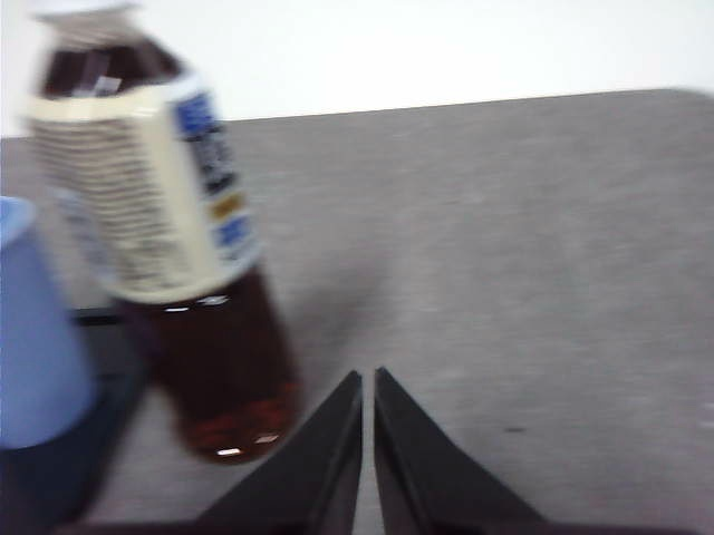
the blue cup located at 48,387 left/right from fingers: 6.1 in to the left
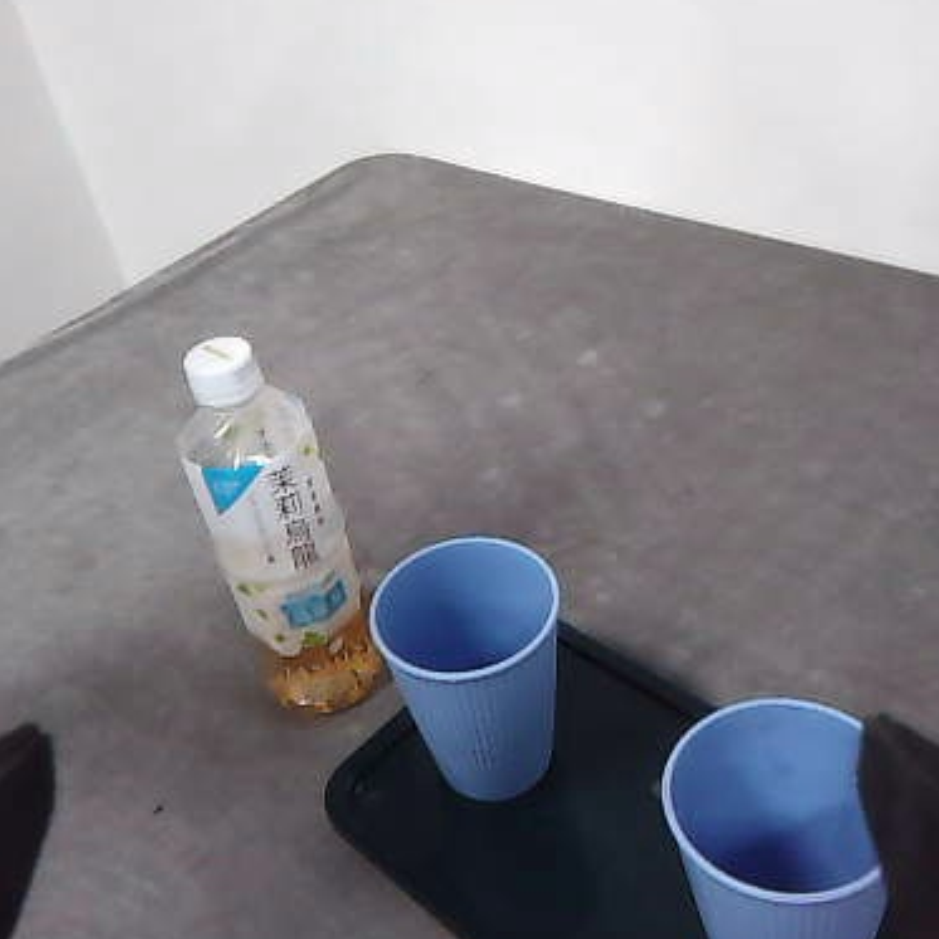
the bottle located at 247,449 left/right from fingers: 3.6 in to the left
